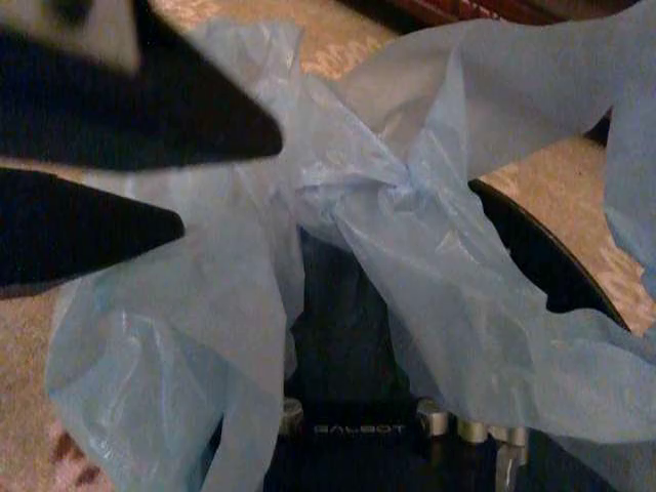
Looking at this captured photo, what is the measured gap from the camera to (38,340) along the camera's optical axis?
1.177 ft

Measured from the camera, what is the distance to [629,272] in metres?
0.573

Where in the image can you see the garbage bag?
[431,227]

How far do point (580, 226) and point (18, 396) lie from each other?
833 mm

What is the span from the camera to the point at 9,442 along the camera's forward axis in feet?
1.035

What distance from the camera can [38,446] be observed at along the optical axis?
1.041 feet

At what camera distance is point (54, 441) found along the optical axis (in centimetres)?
32.1

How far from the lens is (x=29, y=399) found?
333 millimetres

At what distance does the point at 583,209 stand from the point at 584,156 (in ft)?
0.435

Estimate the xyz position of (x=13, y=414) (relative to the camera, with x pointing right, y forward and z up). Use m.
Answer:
(-0.313, 0.326, -0.119)

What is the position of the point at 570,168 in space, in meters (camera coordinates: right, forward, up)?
(0.487, 0.675, 0.130)

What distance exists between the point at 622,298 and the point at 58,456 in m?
0.780

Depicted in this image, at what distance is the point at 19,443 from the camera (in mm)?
317

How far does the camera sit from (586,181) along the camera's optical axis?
66.6 centimetres
